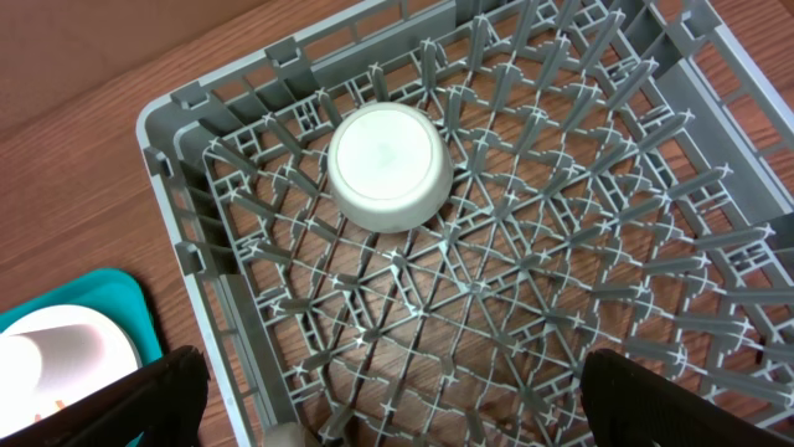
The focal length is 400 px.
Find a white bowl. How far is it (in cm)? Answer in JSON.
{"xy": [390, 163], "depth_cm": 33.4}
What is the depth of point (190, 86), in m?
0.360
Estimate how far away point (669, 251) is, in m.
0.375
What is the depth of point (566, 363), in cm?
36.2
